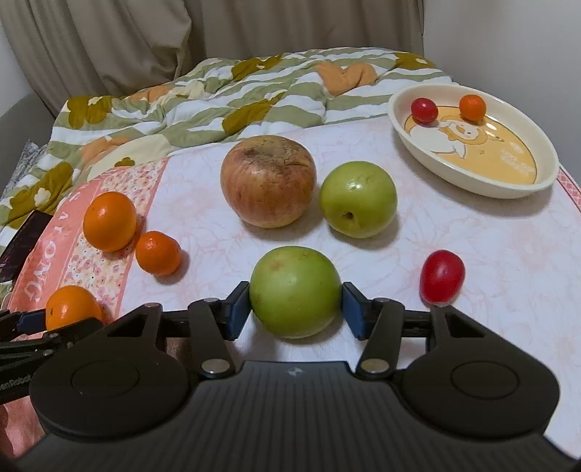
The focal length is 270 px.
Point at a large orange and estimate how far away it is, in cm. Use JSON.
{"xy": [109, 223], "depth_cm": 20.0}
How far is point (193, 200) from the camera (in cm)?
25.1
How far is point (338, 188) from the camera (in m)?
0.172
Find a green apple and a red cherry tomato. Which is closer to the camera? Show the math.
Green apple: at (358, 192), depth ≈ 16.7 cm
Red cherry tomato: at (442, 271), depth ≈ 14.3 cm
Comparison: 14.3 < 16.7
Answer: red cherry tomato
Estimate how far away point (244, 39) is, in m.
1.122
